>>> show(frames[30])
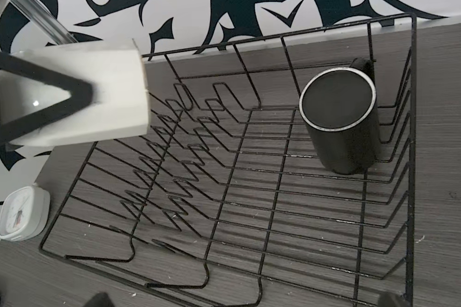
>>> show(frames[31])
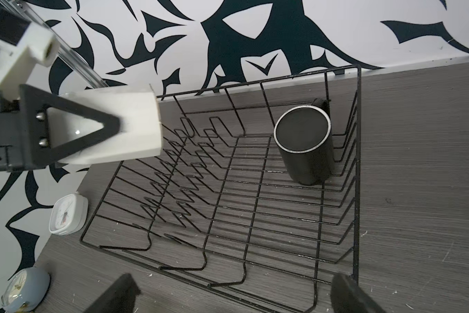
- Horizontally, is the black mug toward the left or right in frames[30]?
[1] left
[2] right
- 2
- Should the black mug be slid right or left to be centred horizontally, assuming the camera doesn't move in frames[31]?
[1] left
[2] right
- 1
